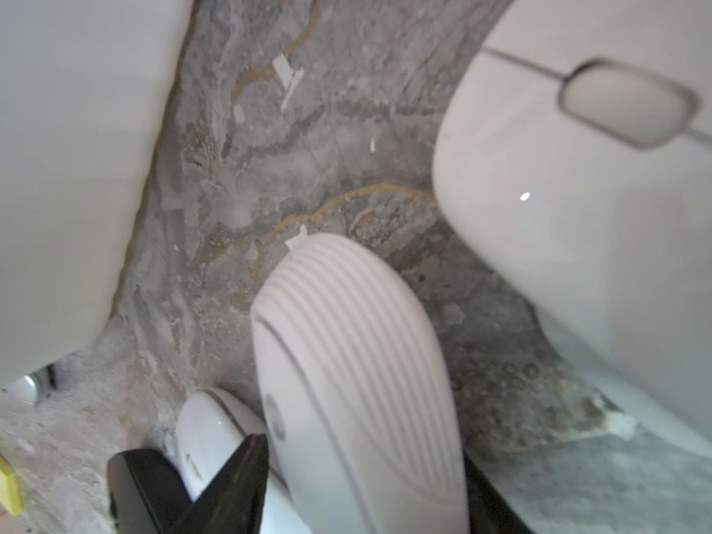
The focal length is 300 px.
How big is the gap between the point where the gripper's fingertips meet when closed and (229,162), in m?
0.09

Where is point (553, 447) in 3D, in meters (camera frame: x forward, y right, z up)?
(0.081, 0.053, -0.046)

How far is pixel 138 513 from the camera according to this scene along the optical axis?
146 millimetres

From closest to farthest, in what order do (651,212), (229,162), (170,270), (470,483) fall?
(651,212)
(470,483)
(229,162)
(170,270)

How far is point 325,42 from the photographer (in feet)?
0.25

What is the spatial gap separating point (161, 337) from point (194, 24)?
11.6 centimetres

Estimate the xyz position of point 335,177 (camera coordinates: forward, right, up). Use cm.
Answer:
(8.5, -0.6, 2.3)

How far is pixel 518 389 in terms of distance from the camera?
0.08 m

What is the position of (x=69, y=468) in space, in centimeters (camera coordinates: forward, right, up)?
(22.7, -22.9, -15.1)

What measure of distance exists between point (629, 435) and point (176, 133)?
0.504ft

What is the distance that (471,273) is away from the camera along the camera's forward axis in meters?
0.08

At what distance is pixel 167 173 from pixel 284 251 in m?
0.05

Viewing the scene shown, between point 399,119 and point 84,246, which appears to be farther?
point 84,246

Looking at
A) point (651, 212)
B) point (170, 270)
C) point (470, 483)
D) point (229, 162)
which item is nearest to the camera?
point (651, 212)

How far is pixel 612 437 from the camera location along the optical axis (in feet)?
0.25

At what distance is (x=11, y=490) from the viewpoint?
30.0cm

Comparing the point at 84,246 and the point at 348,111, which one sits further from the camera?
the point at 84,246

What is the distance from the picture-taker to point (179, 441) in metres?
0.12

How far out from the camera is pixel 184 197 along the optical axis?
108 mm

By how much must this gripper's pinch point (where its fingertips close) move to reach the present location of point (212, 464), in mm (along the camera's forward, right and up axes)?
(15, -51, -17)

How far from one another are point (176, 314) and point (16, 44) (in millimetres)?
91

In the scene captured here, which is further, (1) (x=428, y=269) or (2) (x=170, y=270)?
(2) (x=170, y=270)

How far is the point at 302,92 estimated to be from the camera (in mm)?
82

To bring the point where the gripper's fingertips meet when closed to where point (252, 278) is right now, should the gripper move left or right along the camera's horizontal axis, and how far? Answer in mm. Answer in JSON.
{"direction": "left", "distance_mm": 34}

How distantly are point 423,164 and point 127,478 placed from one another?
20.3 centimetres

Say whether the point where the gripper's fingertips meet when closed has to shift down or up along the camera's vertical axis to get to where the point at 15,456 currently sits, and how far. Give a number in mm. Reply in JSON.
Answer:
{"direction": "down", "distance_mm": 121}

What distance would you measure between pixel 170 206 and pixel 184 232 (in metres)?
0.01
